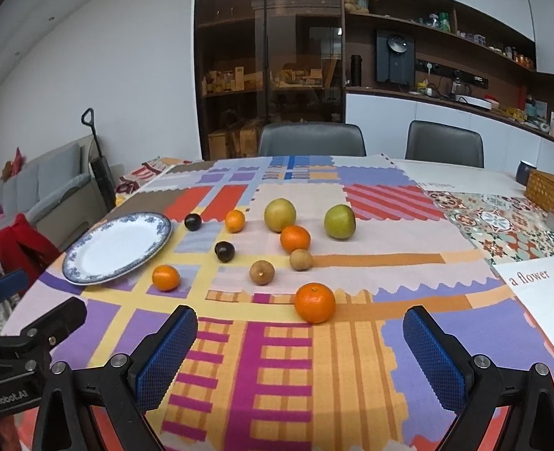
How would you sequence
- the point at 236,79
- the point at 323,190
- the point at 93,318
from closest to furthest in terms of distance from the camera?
the point at 93,318 → the point at 323,190 → the point at 236,79

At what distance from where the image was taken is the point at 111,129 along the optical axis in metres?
1.682

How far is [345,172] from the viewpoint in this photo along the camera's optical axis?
0.631 m

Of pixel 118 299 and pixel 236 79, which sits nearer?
pixel 118 299

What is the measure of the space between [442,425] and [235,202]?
1.581 feet

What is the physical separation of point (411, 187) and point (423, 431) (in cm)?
53.0

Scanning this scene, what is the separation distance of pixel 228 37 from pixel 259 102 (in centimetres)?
50.5

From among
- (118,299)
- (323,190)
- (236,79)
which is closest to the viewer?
(118,299)

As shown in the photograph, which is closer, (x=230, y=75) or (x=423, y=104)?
(x=423, y=104)

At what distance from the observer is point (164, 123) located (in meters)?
1.658

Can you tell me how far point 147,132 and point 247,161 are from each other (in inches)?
55.30

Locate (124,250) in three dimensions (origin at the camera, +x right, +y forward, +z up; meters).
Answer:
(-0.253, 0.359, -0.039)

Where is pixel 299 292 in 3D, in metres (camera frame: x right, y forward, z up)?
(0.021, 0.235, -0.065)

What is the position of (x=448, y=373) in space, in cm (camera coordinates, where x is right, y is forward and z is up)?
(5.4, 5.6, -4.8)

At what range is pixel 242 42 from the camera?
4.036 ft

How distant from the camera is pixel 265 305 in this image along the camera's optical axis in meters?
0.258

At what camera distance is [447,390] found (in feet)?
0.179

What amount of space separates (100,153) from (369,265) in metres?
2.190

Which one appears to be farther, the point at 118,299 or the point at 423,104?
the point at 423,104

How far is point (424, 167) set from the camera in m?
0.688

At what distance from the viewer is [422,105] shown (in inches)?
42.25

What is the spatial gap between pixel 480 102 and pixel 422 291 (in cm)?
146.6

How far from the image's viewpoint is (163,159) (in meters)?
1.697
